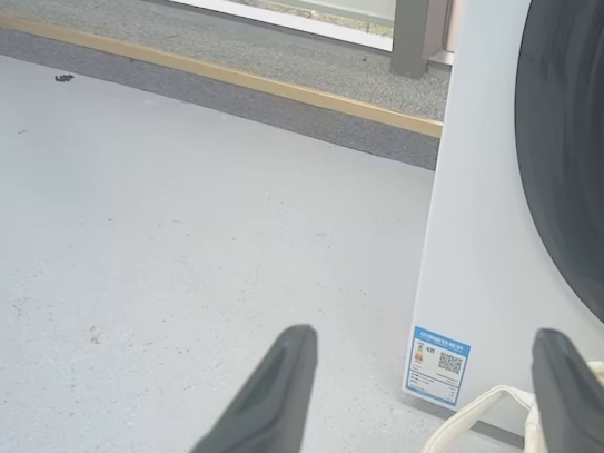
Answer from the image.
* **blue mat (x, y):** not visible
* **pixel of the washing machine:** (485,175)
